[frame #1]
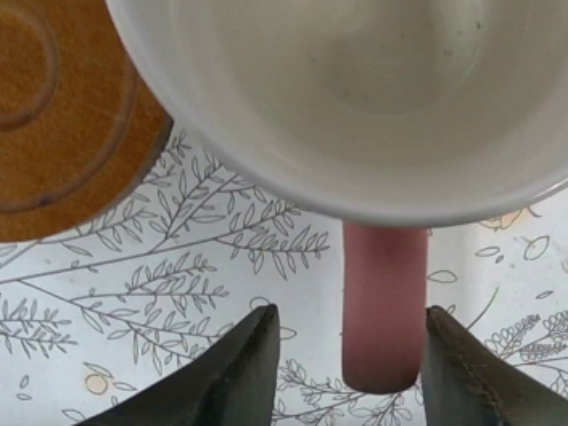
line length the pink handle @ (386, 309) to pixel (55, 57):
13.7 cm
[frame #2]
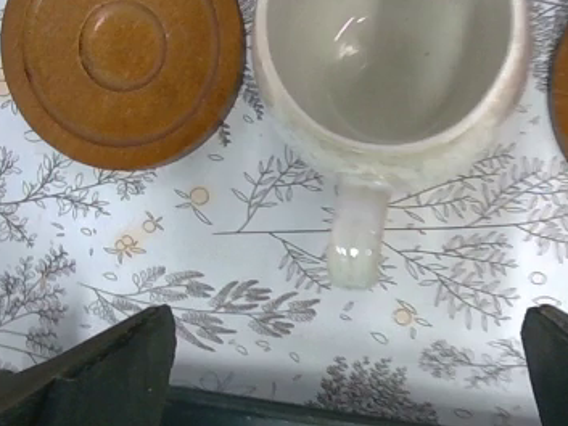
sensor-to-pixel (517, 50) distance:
17.6 cm
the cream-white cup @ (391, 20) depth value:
25.7 cm
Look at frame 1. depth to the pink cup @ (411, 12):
16.0 cm
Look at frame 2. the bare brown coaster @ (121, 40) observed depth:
29.2 cm
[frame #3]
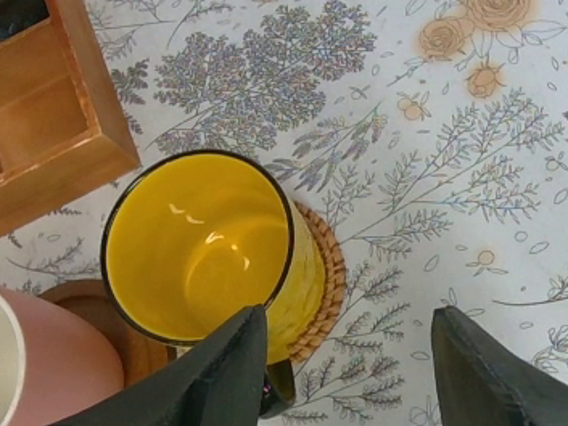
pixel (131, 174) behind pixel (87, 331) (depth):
8.6 cm
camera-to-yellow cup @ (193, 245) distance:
35.3 cm
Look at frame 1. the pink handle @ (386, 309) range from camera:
10.7 cm
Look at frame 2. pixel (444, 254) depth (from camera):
27.4 cm
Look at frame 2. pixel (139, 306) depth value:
30.0 cm
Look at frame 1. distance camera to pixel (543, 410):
8.0 cm
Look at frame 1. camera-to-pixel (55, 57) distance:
19.5 cm
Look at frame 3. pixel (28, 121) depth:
43.5 cm
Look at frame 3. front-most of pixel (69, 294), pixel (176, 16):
pixel (69, 294)
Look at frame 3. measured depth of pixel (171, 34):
43.2 cm
